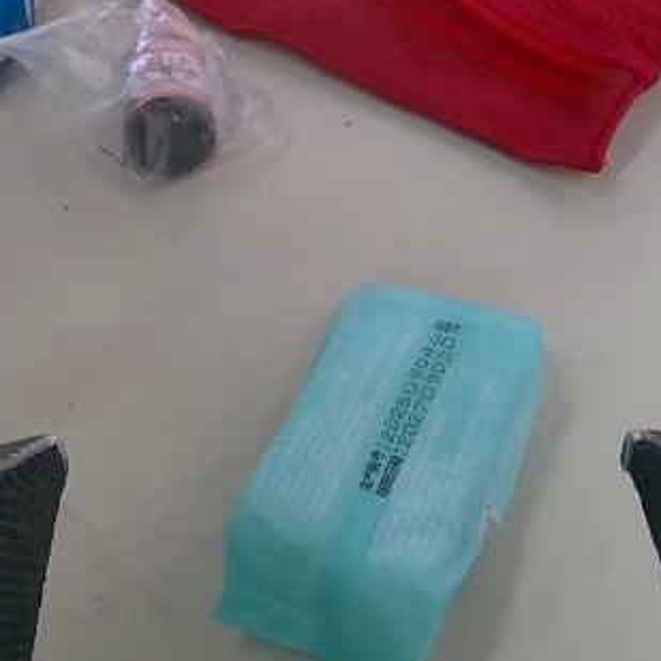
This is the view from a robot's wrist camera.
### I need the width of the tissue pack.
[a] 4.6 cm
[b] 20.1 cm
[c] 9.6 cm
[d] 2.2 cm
[a]

